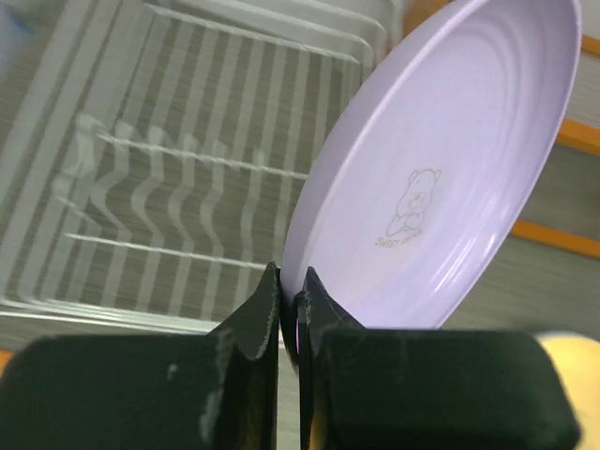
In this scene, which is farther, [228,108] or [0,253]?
[228,108]

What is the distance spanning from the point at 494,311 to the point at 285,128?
339 mm

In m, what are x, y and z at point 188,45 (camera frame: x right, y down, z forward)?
(-0.144, -0.233, 0.469)

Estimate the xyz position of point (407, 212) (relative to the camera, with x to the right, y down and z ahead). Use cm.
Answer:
(5.7, -0.8, 19.6)

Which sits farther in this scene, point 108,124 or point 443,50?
point 108,124

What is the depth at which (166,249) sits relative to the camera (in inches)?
15.17

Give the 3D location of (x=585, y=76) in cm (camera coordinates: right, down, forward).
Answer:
(32.7, -17.3, 41.8)

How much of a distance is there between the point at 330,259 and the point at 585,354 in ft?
1.45

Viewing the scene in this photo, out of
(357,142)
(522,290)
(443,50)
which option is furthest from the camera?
(522,290)

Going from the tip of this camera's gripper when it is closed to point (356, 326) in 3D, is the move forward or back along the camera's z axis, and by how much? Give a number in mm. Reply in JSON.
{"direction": "back", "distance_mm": 65}

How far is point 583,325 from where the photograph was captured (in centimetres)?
46.0

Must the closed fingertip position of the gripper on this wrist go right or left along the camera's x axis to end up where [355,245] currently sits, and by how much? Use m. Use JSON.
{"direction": "right", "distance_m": 0.029}

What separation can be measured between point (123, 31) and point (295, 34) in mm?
218

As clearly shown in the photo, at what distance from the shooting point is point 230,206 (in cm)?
41.5

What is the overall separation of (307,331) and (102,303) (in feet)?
1.12

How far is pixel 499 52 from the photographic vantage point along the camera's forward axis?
15.7cm

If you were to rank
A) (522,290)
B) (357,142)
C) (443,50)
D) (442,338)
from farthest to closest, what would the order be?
1. (522,290)
2. (443,50)
3. (357,142)
4. (442,338)

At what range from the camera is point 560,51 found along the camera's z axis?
163mm

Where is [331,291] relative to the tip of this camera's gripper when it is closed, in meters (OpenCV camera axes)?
(0.018, 0.012, 0.023)

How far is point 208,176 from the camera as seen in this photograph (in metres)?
0.42

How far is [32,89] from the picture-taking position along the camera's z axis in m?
0.42

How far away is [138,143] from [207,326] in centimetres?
21.9

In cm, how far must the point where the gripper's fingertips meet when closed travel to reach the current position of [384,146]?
6.3

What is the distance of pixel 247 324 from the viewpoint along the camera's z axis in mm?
84

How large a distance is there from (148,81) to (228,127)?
11.2cm

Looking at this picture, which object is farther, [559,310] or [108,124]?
[559,310]

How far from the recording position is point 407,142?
16.0cm
